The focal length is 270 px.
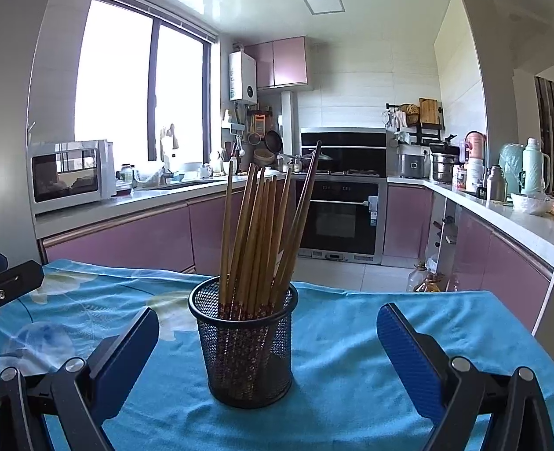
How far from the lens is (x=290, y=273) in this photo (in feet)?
0.752

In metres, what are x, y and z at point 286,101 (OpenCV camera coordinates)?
(0.109, -1.367, 2.777)

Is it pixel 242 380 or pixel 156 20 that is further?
pixel 156 20

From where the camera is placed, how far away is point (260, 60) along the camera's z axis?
2.565 metres

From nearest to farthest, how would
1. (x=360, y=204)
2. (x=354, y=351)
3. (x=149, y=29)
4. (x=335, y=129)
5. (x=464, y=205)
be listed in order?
(x=354, y=351) < (x=464, y=205) < (x=149, y=29) < (x=360, y=204) < (x=335, y=129)

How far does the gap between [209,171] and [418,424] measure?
2.346 metres

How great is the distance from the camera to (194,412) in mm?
186

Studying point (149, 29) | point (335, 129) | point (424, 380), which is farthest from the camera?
point (335, 129)

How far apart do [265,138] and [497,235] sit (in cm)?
256.7

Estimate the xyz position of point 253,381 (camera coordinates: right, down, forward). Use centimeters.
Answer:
(-1.8, 12.6, 19.3)

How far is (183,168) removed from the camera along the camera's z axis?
6.233 feet

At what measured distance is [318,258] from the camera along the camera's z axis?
2540mm

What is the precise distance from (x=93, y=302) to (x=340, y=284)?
187.3cm

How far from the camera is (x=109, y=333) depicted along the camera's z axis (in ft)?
0.931

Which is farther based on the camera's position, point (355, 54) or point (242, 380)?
point (355, 54)

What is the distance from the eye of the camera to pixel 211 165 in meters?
2.427

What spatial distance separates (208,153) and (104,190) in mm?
1667

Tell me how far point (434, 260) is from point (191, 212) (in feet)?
5.334

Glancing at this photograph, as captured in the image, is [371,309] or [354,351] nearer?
[354,351]

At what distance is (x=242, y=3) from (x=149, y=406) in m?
2.520

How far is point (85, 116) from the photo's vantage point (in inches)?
46.98

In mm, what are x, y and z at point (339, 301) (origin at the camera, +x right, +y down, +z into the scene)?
(92, 111, 378)

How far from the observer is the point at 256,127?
9.210ft
